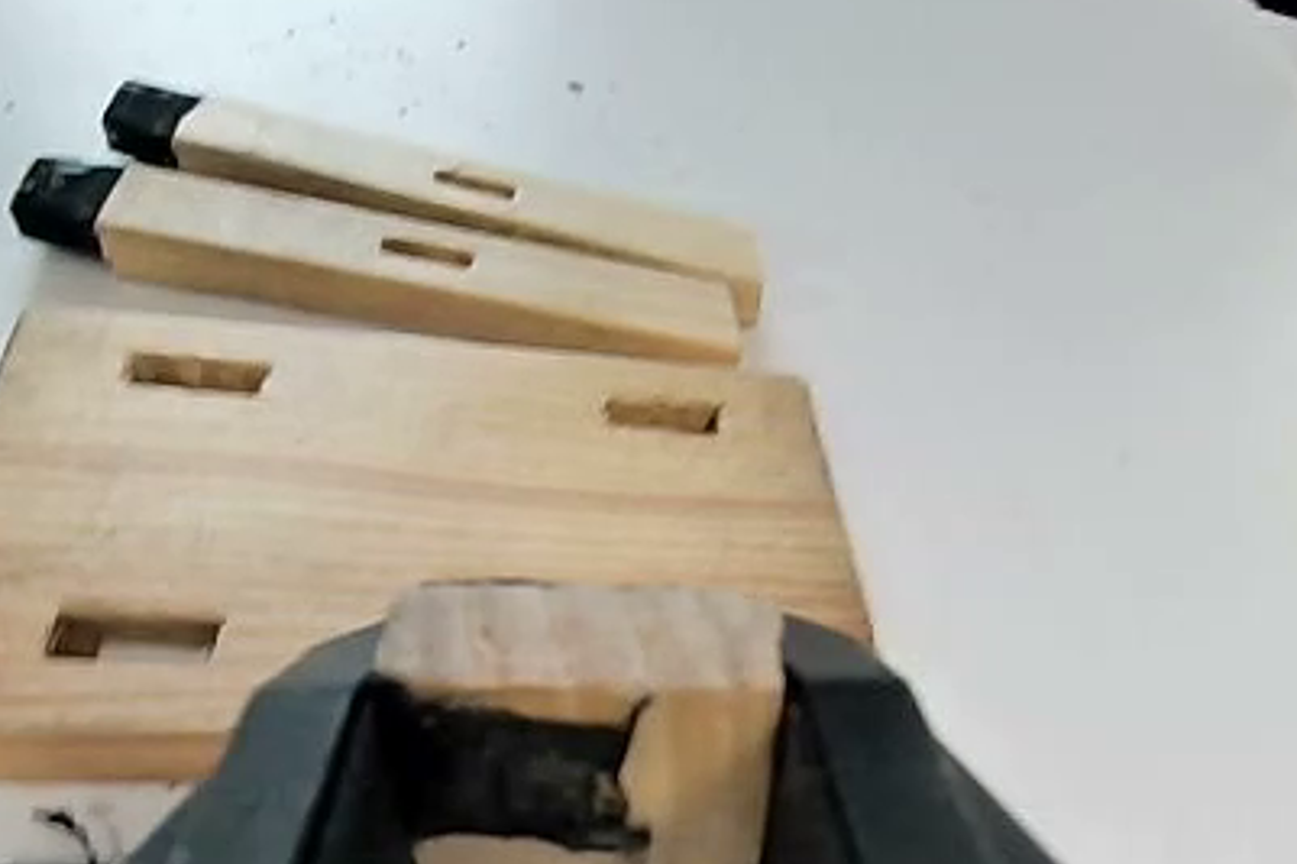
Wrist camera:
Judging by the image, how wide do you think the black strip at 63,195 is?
1.0 in
